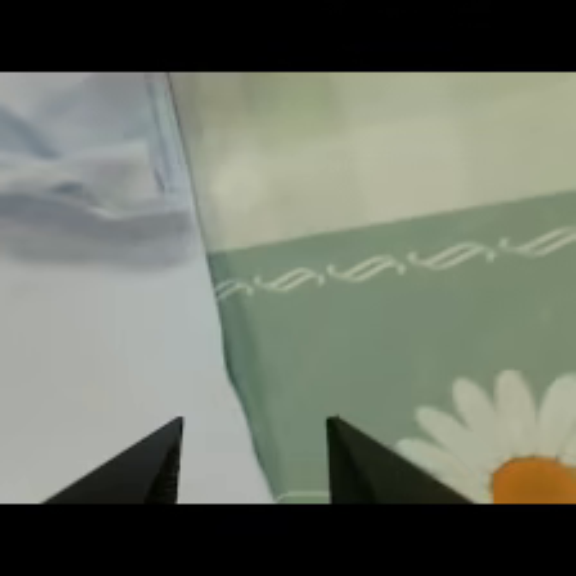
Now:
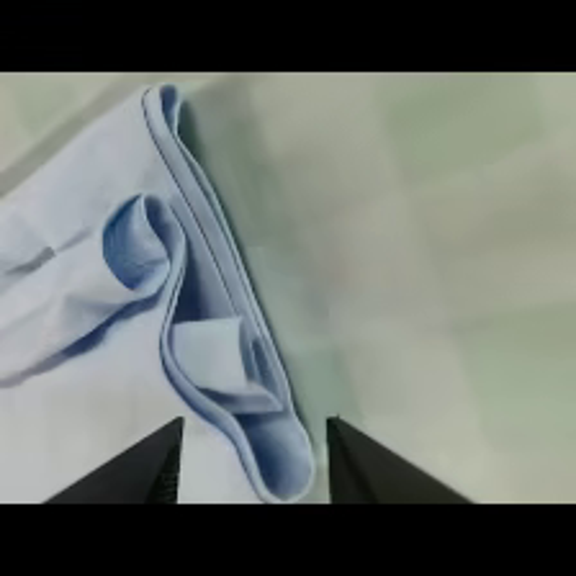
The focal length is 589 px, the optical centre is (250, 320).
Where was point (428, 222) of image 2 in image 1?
out of view
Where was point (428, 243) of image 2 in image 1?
out of view
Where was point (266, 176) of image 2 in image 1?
out of view
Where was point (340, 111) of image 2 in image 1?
out of view
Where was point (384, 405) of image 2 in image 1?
[359, 100]
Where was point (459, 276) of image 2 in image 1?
out of view
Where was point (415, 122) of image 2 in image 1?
out of view
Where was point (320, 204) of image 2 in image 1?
out of view
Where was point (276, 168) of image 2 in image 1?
out of view
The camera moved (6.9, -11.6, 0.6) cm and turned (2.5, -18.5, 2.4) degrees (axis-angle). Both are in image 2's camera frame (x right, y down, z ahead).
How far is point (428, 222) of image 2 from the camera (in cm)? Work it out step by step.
Match in image 1: out of view, so can't triangulate
Depth ≈ 18.3 cm
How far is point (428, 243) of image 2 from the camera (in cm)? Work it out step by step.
Match in image 1: out of view, so can't triangulate
Depth ≈ 18.5 cm
